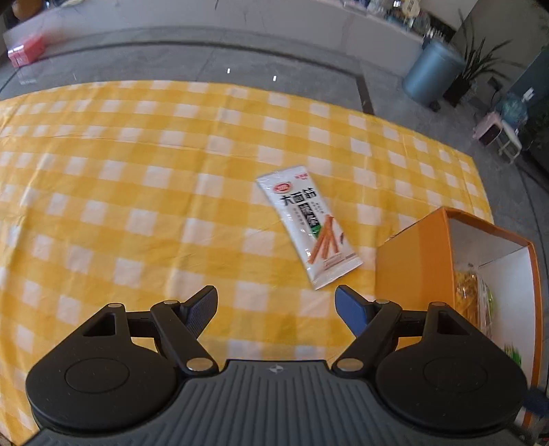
(1) how long is the white spicy-strip packet actually, not in the image
(in millimeters)
Solution: 134 millimeters
(2) In terms of depth, which comes first from the camera: the blue-grey bin or the white spicy-strip packet?
Solution: The white spicy-strip packet
(3) Now find how far the white spicy-strip packet located at (308,226) is from the blue-grey bin located at (431,77). (in millimeters)
Solution: 1372 millimeters
